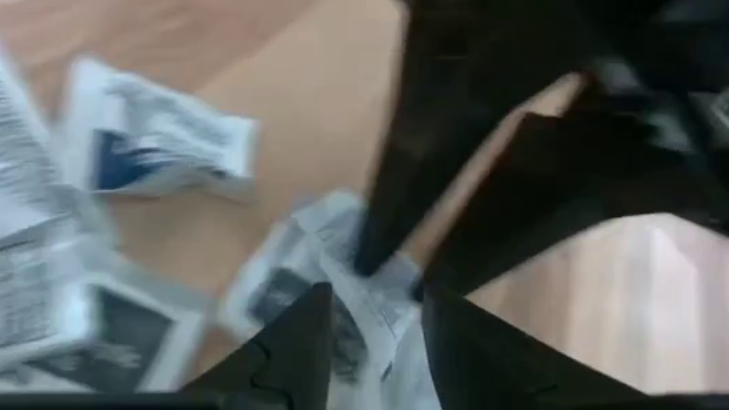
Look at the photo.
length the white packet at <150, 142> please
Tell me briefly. 52 mm end to end.
